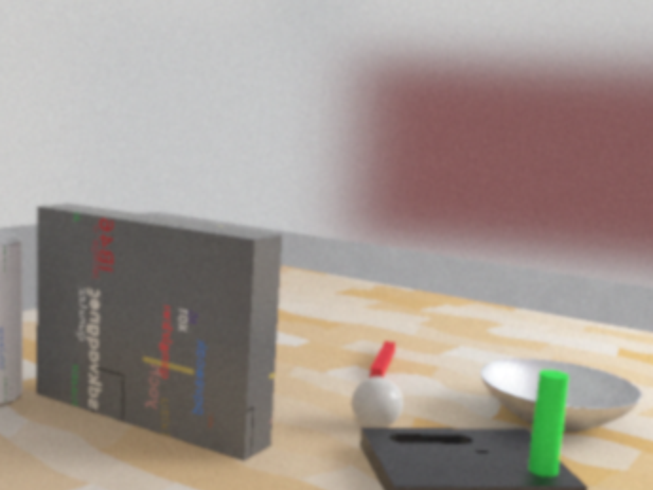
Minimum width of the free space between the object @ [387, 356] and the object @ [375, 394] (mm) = 97
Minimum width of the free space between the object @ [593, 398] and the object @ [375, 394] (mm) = 74
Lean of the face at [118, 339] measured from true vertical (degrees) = 0
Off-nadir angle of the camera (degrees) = 81
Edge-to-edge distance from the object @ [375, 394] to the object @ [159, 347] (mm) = 76
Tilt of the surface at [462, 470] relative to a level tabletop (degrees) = 0
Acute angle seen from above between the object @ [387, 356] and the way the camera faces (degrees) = 11
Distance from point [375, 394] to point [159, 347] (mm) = 167
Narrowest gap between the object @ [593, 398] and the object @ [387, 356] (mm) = 95
